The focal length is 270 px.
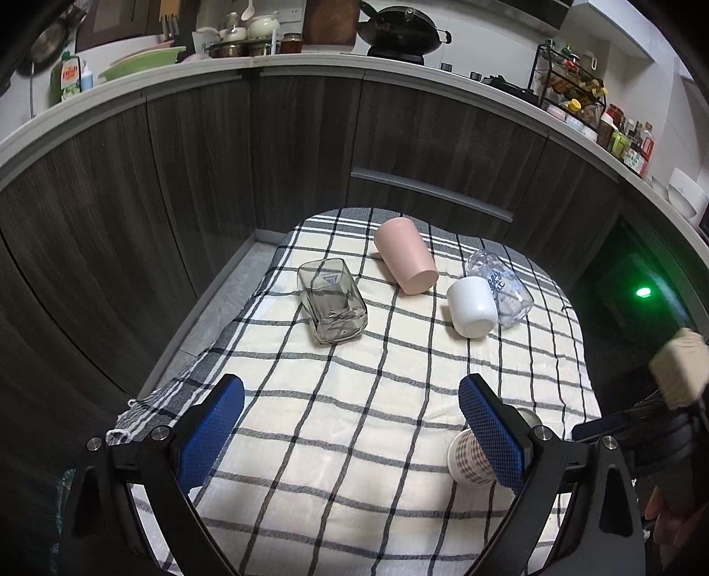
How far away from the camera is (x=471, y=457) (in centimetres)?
21.0

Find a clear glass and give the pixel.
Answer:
[501,288]

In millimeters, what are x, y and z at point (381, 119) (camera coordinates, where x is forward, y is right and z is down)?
(698, 92, -554)

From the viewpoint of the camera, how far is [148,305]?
1.903 feet

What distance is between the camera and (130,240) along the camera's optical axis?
0.461 m

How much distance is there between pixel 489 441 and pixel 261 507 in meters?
0.218

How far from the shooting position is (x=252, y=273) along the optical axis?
3.476 ft

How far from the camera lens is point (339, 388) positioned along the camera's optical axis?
29.3cm

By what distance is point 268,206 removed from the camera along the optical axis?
1.025 m

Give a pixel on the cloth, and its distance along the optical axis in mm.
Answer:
[355, 399], 287 mm

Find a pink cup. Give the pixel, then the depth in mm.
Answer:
(406, 257), 381 mm

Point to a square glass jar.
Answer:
[333, 301]

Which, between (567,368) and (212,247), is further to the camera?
(212,247)

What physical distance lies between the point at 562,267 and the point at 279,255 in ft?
3.558

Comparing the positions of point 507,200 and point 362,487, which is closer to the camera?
point 362,487

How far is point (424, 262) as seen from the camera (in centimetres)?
37.4

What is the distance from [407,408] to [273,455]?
0.505 feet

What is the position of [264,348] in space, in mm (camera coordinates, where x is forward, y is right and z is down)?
(314, -105, 58)

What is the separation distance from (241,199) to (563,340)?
3.500ft

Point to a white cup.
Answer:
[472, 305]

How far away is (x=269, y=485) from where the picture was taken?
204mm

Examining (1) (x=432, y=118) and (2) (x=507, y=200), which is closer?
(1) (x=432, y=118)
